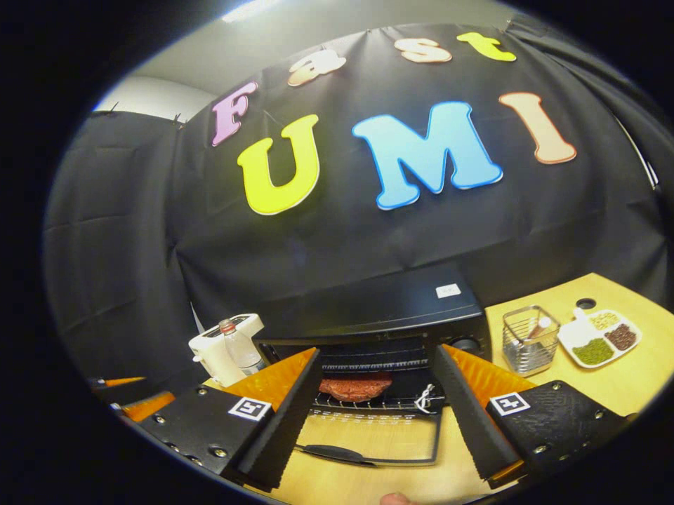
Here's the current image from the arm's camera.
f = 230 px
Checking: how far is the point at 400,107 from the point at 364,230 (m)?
0.424
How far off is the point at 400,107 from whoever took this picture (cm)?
50.0
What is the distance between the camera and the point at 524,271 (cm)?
42.5
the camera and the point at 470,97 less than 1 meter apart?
Yes.
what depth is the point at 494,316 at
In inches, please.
16.5
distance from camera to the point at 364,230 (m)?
0.584
